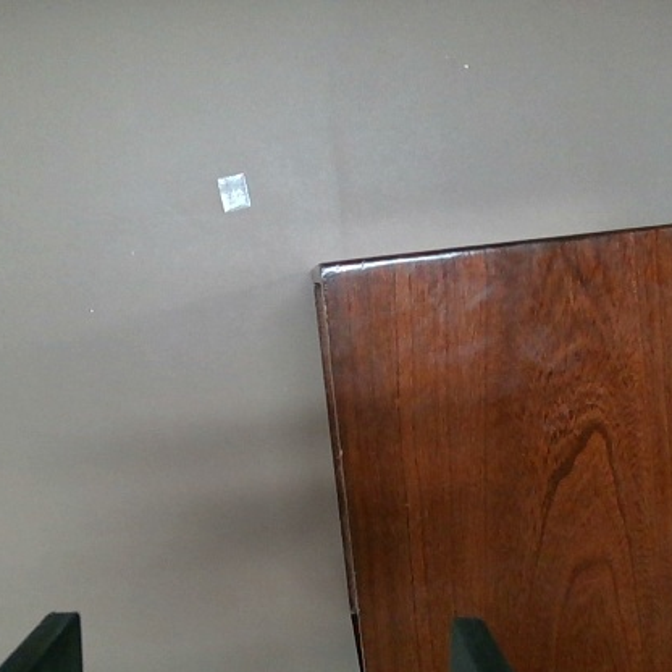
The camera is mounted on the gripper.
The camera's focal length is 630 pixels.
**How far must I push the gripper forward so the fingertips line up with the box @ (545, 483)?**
approx. 22.1 cm

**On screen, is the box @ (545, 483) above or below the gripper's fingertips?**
above

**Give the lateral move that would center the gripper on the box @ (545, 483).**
right by 15.7 cm

